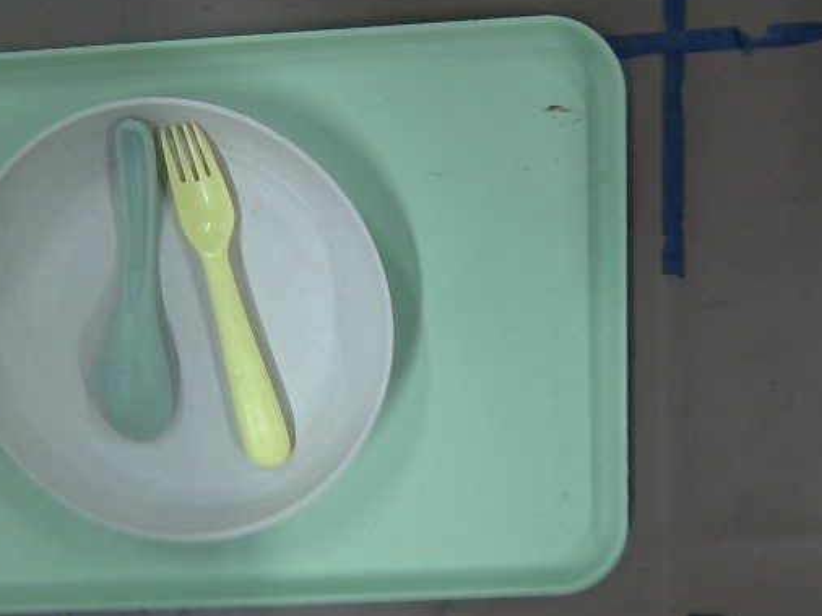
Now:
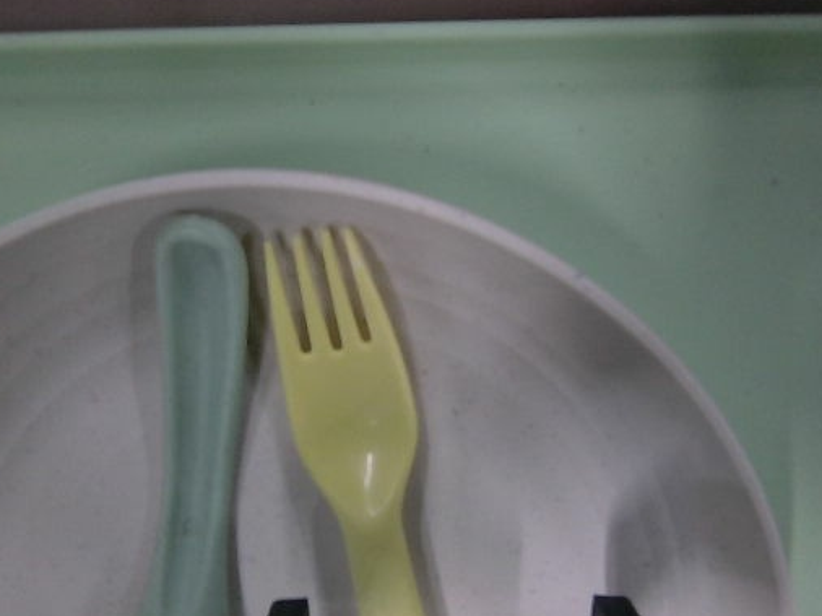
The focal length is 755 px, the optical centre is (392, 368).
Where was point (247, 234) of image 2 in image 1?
[154, 128]
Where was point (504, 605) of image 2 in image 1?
[285, 305]
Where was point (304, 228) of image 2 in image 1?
[177, 124]
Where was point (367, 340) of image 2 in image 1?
[209, 176]
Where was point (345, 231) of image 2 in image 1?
[193, 124]
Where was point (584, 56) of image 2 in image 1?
[297, 47]
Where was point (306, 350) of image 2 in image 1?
[183, 181]
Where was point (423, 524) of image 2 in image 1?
[244, 265]
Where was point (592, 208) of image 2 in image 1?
[308, 115]
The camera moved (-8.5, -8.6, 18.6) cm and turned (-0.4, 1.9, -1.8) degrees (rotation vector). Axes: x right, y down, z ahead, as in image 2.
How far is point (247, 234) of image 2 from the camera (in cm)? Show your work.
Same point in image 1: (154, 128)
Lens distortion: small
Corrected for the turn = (154, 128) rotated by (0.4, -1.9, 1.8) degrees = (133, 112)
Shift in y = 112 - 234 = -122 px
Pixels from centre = 112 - 368 = -256 px
Depth = (focal length * move down - pixels from centre * move ahead) / shift = (755 * (-8.6) - (-256) * 18.6) / (-122) = (-6493 - (-4761.6)) / (-122) = -1731.4 / (-122) = 14.2 cm
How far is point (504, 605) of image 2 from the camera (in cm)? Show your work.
Same point in image 1: (285, 305)
Lens distortion: small
Corrected for the turn = (285, 305) rotated by (0.4, -1.9, 1.8) degrees = (261, 296)
Shift in y = 296 - 605 = -309 px
Pixels from centre = 296 - 368 = -72 px
Depth = (focal length * move down - pixels from centre * move ahead) / shift = (755 * (-8.6) - (-72) * 18.6) / (-309) = (-6493 - (-1339.2)) / (-309) = -5153.8 / (-309) = 16.7 cm
